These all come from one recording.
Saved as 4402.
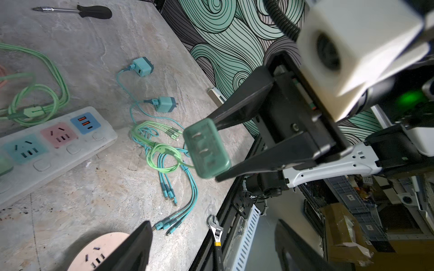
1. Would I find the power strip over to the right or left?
Left.
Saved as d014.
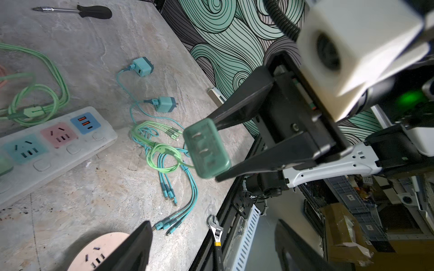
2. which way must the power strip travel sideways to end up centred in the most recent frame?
Right.
